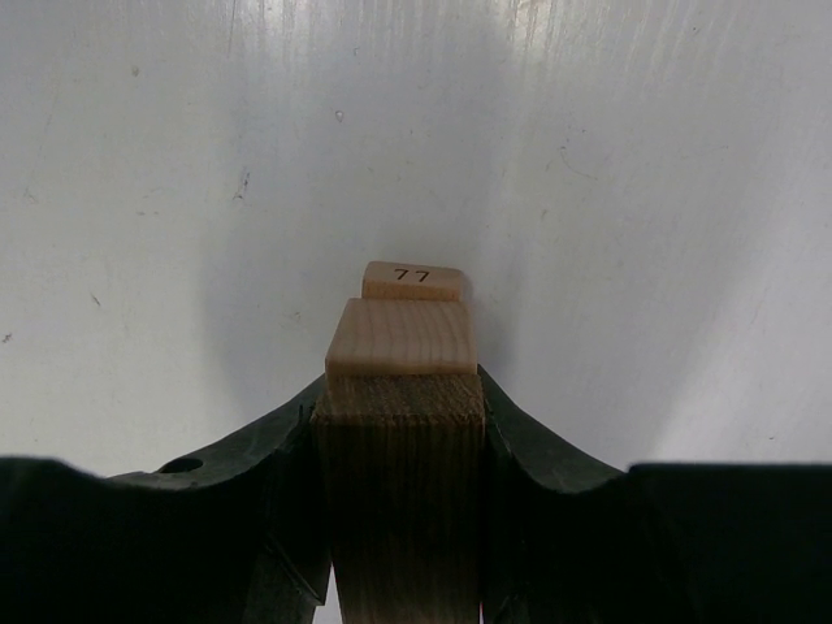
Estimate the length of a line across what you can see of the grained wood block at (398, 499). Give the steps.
Real size ≈ 2.7 cm
Edge pixels: (328, 499), (477, 499)
Size in pixels = 477 − 328 = 149 px
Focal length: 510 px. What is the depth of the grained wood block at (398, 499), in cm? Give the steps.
Depth = focal length × real size / size in pixels = 510 × 2.7 / 149 = 9.2 cm
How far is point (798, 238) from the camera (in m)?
0.13
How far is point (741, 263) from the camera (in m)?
0.13
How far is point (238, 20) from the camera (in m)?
0.11
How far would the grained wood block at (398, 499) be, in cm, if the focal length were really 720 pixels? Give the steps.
Depth = focal length × real size / size in pixels = 720 × 2.7 / 149 = 13.0 cm
